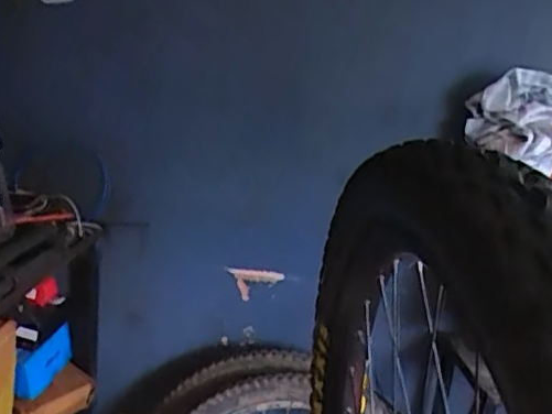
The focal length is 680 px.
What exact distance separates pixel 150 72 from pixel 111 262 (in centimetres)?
47.1

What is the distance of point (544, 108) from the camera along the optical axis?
1.155m

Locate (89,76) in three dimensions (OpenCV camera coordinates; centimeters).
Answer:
(-42.5, -29.8, 153.4)

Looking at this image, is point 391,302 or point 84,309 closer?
point 391,302

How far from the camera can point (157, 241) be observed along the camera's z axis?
5.197 feet

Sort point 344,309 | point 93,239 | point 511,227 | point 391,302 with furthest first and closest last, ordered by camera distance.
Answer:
point 93,239, point 344,309, point 391,302, point 511,227

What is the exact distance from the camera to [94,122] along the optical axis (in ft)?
5.127

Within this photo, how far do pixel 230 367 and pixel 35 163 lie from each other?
2.048 feet

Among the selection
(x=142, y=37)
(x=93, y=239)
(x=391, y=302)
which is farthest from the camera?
(x=93, y=239)

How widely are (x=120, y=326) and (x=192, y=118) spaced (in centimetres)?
57.2

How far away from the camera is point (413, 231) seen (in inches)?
15.26

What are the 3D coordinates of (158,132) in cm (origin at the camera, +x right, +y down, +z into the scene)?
(-26.4, -16.7, 150.9)

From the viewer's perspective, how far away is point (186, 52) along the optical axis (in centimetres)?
140.6

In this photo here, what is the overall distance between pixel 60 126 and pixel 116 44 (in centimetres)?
22.0

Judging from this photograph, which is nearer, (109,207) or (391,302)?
(391,302)

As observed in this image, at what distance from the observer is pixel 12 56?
4.976ft

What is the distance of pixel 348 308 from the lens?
65.2 cm

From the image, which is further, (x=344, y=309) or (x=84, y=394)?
(x=84, y=394)

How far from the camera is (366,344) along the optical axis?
0.648m

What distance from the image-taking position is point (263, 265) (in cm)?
151.9

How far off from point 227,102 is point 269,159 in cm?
14.6

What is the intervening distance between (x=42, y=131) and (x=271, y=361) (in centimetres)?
71.7

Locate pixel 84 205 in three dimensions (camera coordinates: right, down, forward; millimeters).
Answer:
(-424, -4, 1483)
